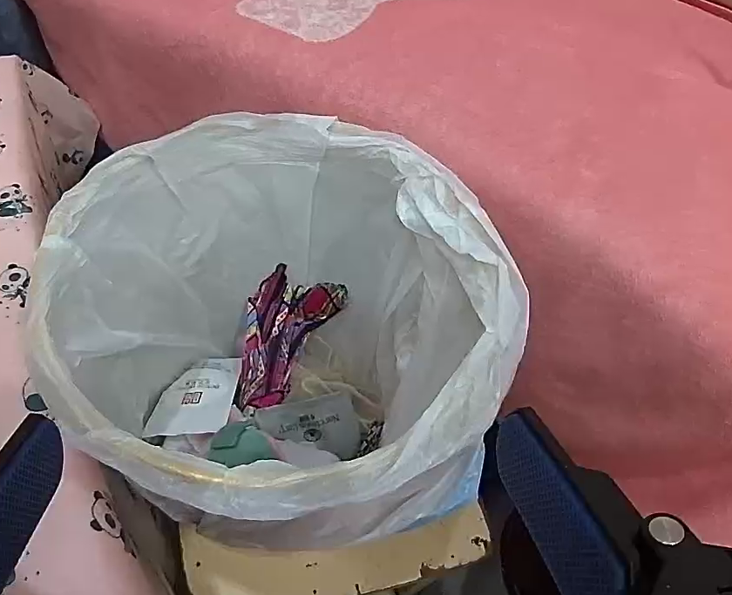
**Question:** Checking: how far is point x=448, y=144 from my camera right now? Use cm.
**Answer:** 32.0 centimeters.

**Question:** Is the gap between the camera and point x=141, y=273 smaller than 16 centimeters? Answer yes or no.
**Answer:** no

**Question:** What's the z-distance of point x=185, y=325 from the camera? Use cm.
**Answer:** It's about 40.9 centimeters away.

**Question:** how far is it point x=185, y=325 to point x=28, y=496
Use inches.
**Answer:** Roughly 13.4 inches in a straight line.

